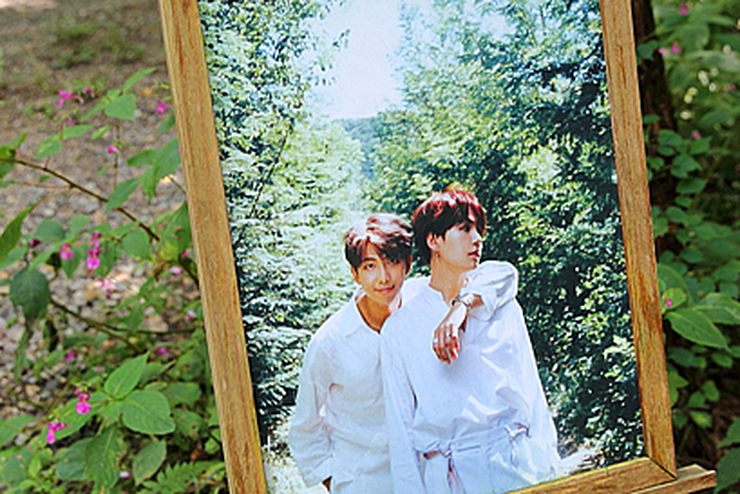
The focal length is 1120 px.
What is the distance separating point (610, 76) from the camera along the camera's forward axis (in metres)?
1.74

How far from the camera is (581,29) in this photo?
1.72 metres

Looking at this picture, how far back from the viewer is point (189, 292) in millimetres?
3355

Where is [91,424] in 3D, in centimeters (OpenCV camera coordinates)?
(-67, 42, 277)

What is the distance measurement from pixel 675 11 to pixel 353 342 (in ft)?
5.87

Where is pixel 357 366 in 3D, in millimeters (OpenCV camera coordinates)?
(-16, 169, 1604)

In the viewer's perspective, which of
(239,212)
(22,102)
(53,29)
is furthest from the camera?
(53,29)

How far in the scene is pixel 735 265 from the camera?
2508 mm

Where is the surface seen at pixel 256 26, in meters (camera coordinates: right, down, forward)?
(-0.15, -0.30, 1.53)

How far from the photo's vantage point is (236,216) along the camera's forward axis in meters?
1.55

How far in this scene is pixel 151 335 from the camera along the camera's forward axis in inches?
116

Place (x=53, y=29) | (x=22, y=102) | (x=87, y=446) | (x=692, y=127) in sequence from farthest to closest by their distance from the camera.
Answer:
1. (x=53, y=29)
2. (x=22, y=102)
3. (x=692, y=127)
4. (x=87, y=446)

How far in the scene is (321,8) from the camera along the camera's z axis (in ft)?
5.10

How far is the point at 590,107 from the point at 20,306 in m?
1.41

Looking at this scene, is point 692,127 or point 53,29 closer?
point 692,127

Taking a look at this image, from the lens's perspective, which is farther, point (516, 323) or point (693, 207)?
point (693, 207)

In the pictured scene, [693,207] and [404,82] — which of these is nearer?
[404,82]

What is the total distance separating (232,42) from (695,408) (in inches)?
65.9

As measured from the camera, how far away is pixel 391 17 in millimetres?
1597

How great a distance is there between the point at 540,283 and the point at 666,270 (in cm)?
69

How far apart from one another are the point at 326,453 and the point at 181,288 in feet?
6.07

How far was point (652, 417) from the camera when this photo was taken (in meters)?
1.80

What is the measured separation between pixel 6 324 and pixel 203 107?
2.31 metres
